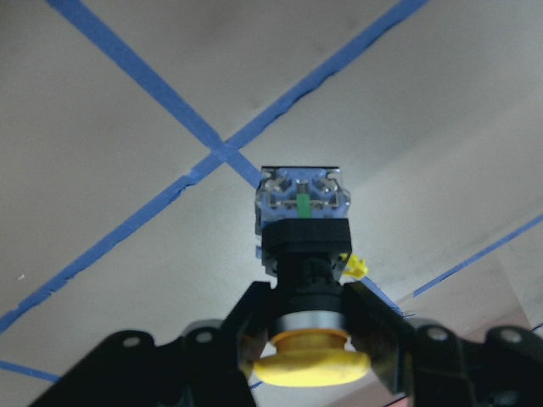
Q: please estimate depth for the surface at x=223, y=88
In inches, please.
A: The camera is 7.7 in from the surface at x=223, y=88.
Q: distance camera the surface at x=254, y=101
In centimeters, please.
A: Around 20.4 cm.
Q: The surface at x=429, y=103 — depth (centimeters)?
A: The surface at x=429, y=103 sits about 23.3 cm away.
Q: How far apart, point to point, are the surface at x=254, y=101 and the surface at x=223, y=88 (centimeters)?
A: About 1.7 cm, straight-line.
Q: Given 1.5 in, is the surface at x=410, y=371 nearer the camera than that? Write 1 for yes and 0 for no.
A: 0
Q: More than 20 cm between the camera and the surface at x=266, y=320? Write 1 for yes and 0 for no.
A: 0
